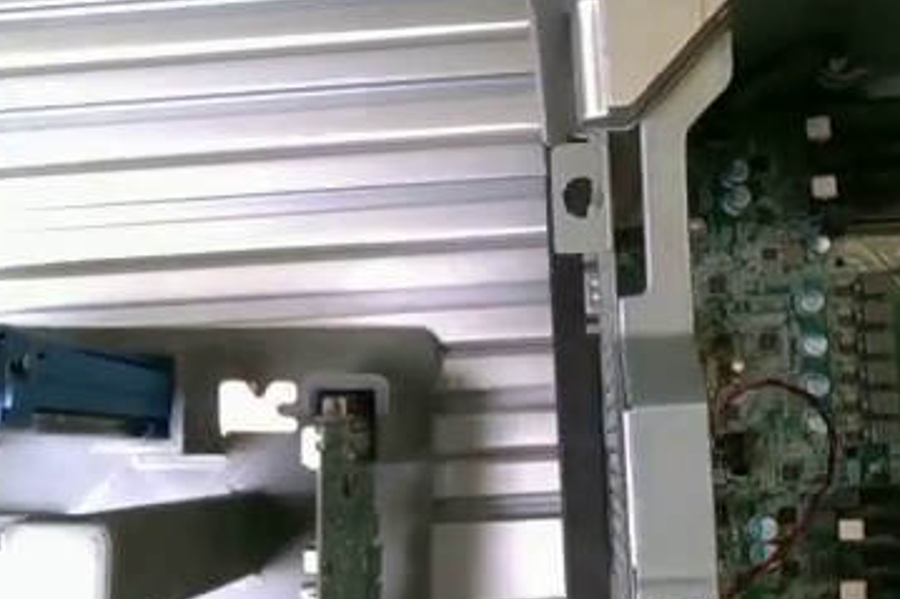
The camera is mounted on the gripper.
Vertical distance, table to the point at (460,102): 0.0 cm
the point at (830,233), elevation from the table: 2.1 cm
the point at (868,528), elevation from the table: 2.3 cm
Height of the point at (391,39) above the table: 0.0 cm
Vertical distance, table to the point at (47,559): 14.6 cm
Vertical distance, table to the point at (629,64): 16.7 cm
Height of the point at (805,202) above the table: 2.3 cm
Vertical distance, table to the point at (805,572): 1.8 cm
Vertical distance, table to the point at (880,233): 2.0 cm
